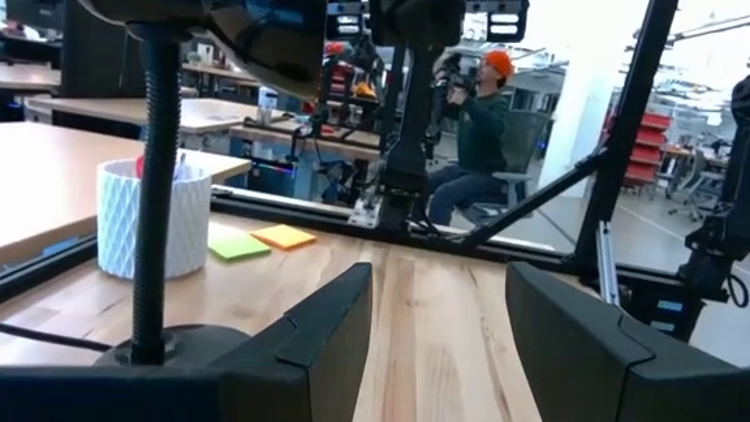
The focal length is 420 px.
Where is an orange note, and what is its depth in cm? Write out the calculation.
Pixel: (280, 236)
Edge pixels: (255, 237), (315, 237)
Apparent size = 315 − 255 = 60 px
Actual size ≈ 9.5 cm
Distance from the camera = focal length × actual size / apparent size = 420 × 9.5 / 60 = 66.5 cm
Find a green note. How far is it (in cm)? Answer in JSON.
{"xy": [235, 248], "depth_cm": 61.2}
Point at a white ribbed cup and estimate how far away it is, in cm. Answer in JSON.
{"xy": [119, 184], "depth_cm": 44.7}
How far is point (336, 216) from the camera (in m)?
0.814
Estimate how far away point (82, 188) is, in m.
0.816
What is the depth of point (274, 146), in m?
2.280
